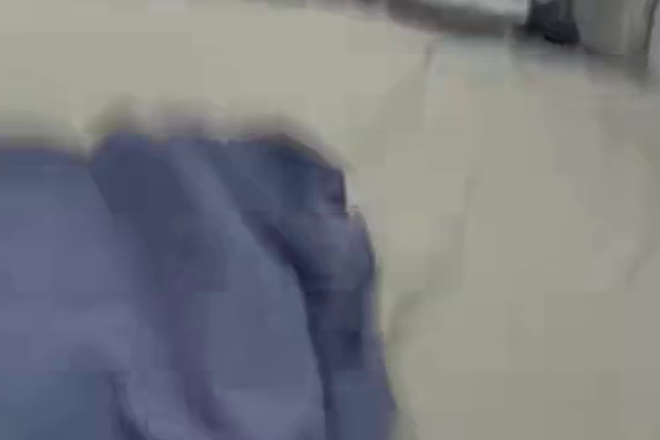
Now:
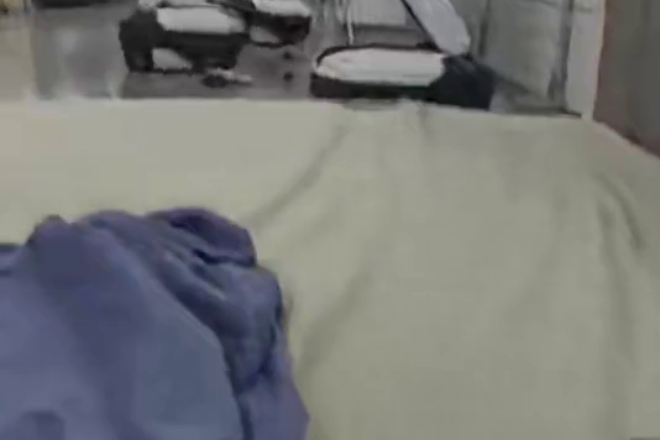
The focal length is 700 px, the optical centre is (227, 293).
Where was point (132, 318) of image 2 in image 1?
[212, 262]
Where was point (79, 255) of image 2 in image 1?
[157, 177]
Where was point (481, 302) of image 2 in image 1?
[575, 293]
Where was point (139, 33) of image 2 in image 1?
out of view
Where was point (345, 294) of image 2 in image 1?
[435, 263]
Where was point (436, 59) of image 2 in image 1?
out of view
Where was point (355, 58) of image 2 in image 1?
out of view
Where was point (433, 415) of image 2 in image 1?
[520, 423]
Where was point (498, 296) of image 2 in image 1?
[593, 289]
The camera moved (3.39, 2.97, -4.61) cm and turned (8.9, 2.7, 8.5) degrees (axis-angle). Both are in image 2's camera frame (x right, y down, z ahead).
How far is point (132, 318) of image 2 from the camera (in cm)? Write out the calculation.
In image 1: (212, 262)
Lens distortion: small
Without the rotation = (212, 262) rotated by (-8.9, -2.7, -8.5) degrees = (182, 376)
Shift in y = 376 - 318 = 58 px
Pixels from centre = 376 - 293 = 83 px
Depth = (focal length * move down - pixels from centre * move ahead) / shift = (700 * 2.97 - 83 * (-4.61)) / 58 = (2079 - (-382.63)) / 58 = 2461.63 / 58 = 42.4 cm
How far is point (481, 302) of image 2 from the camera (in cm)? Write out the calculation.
In image 1: (575, 293)
Lens distortion: too large to triangulate
Estimated depth: about 50.9 cm
